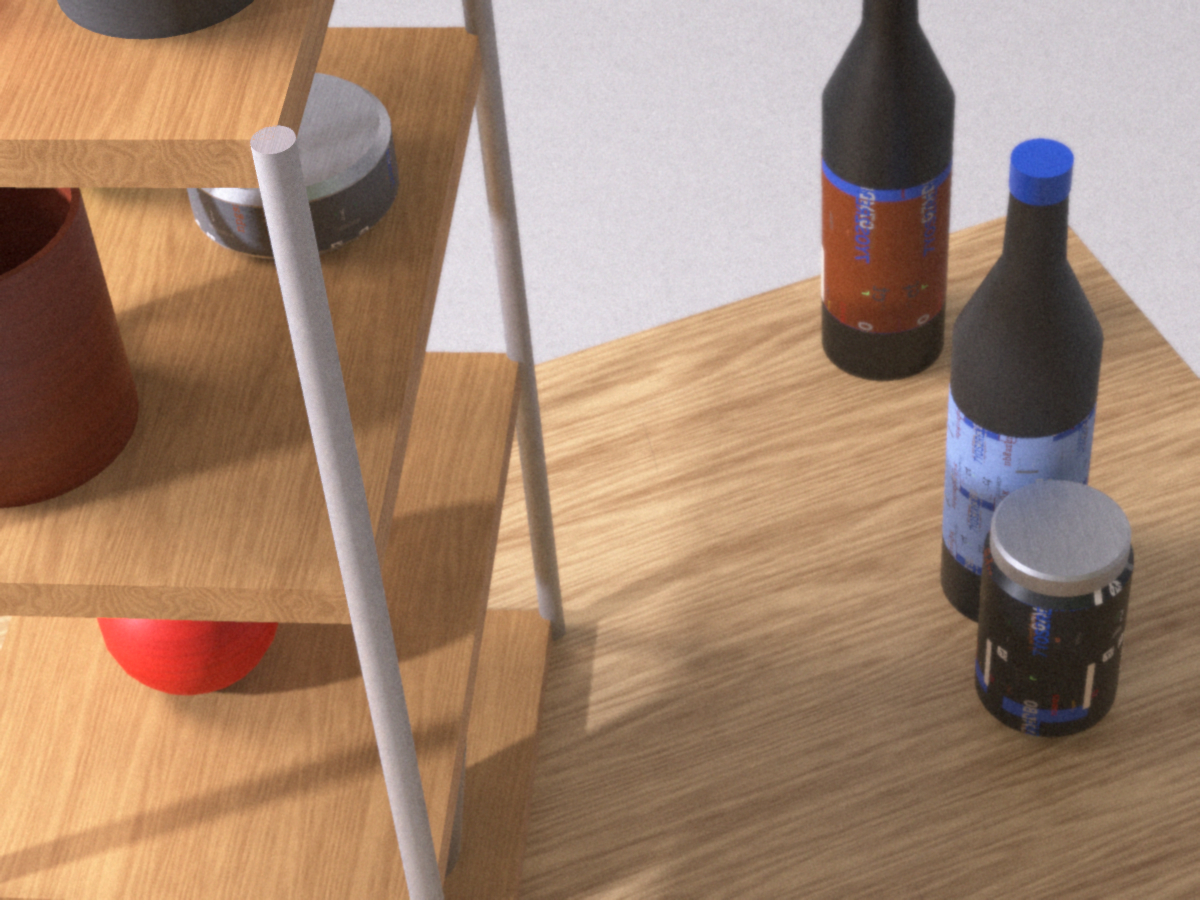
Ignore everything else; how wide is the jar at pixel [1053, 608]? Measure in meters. 0.07 m
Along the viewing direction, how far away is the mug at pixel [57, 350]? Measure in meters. 0.84 m
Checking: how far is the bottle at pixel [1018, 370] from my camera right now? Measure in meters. 1.20 m
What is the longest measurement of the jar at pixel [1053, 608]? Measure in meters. 0.14 m
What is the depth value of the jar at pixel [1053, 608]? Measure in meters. 1.21 m
